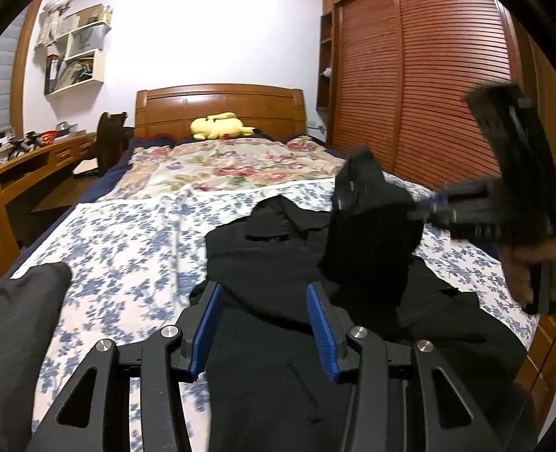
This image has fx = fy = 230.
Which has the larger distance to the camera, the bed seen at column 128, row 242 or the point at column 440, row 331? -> The bed seen at column 128, row 242 is further away.
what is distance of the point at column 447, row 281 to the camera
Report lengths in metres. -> The depth is 0.392 metres.
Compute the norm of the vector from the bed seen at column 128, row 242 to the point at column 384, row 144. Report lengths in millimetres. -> It comes to 1305 millimetres.
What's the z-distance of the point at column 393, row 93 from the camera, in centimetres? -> Around 100.2 centimetres.
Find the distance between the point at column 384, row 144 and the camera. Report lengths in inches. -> About 46.2 inches.
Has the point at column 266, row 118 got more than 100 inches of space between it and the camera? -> no
